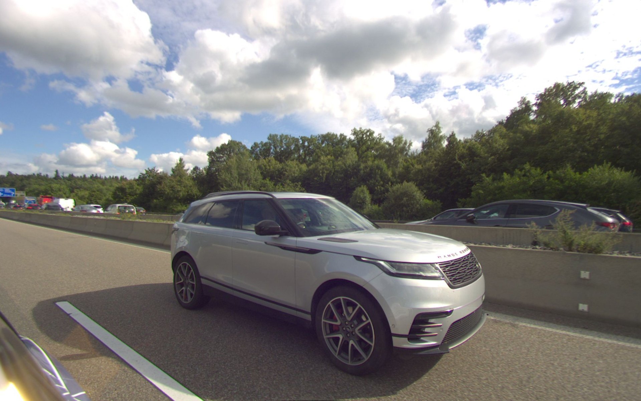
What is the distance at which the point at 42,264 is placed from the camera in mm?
8715

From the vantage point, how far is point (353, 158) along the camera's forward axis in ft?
212

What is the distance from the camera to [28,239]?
15615 millimetres

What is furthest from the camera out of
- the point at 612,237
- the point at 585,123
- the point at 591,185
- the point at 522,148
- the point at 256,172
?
the point at 256,172

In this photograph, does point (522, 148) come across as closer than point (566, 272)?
No

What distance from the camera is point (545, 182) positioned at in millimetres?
28824

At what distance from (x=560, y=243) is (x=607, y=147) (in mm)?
43476

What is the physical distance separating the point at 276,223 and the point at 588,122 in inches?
1583

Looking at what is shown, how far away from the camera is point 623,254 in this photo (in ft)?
14.7

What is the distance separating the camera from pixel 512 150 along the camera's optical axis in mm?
43301

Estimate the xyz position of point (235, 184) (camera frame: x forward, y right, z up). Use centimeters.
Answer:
(5903, -1410, 258)

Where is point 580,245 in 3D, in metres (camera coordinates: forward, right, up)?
(5.41, 4.30, -0.72)

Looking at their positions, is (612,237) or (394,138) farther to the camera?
(394,138)

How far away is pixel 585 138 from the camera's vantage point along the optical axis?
111ft

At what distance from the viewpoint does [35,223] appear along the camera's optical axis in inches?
1140

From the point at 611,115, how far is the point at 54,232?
48.4 metres

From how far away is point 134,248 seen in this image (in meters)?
11.8

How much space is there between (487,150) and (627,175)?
55.7ft

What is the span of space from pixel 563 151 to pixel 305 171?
4140 cm

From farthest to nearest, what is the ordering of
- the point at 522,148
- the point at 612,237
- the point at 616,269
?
the point at 522,148 → the point at 612,237 → the point at 616,269

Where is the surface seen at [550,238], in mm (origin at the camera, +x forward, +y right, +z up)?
(4996, 3525, -568)

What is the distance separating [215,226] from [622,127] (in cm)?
4141

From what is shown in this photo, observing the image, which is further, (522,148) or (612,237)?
(522,148)
